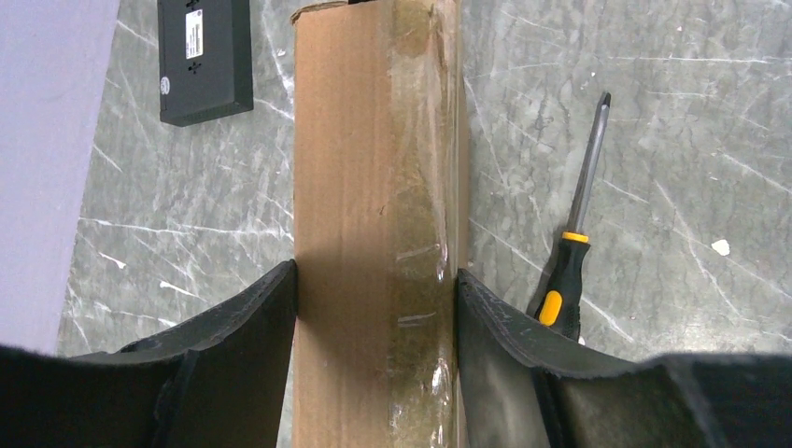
Prompt: How far does the arm still need to advance before the fingertips are even with the white label near (193,19)? No need to be exact.
Response: 32 cm.

Prompt: What's the depth of the yellow-and-black screwdriver in this frame? No need to be exact.
Response: 27 cm.

Prompt: For the next grasp on the yellow-and-black screwdriver, shift left or shift right?
Response: Right.

